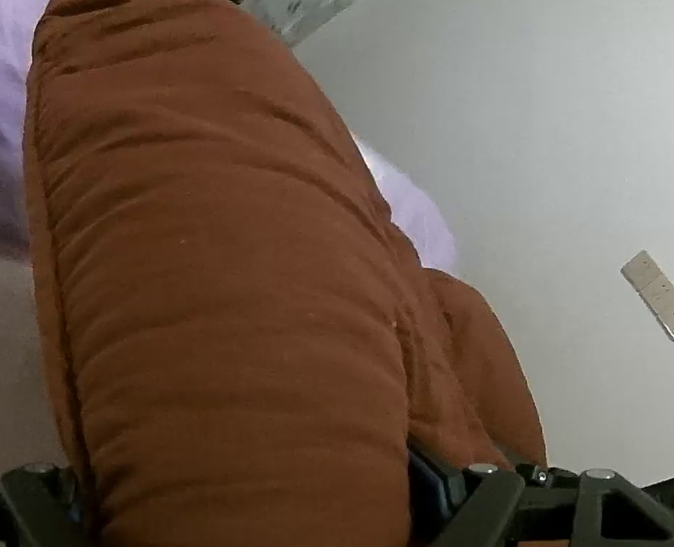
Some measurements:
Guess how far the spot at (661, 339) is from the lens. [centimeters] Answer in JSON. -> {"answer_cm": 126.9}
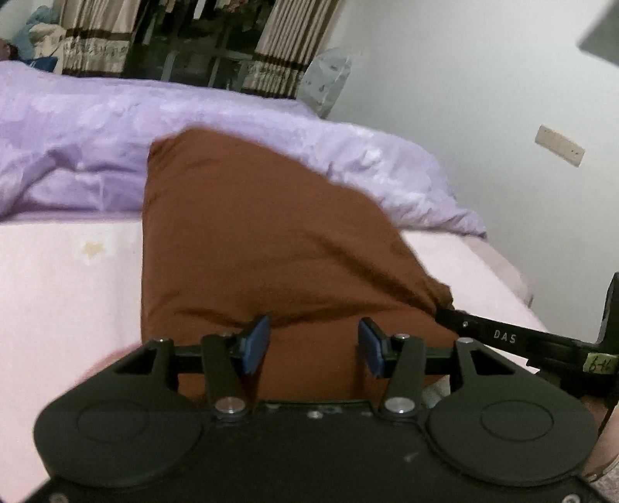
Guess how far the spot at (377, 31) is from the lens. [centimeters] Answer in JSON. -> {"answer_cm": 176.3}
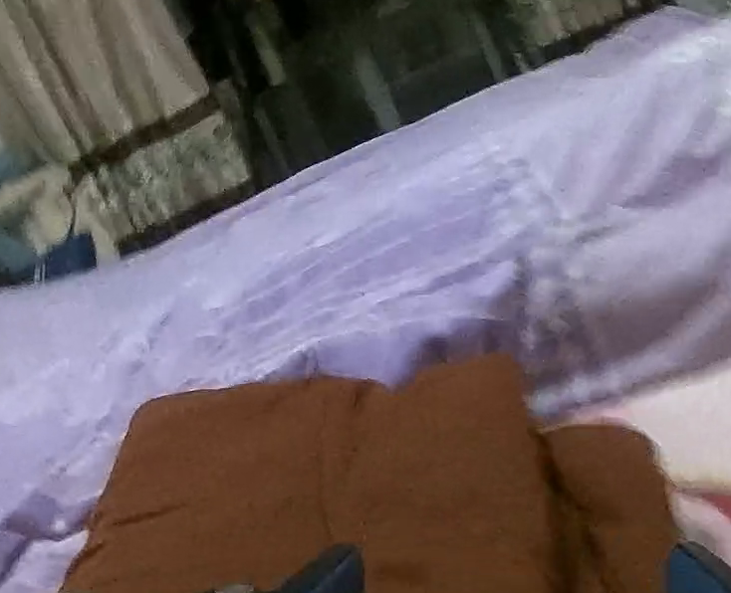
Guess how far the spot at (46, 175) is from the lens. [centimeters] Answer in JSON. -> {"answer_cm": 248.5}
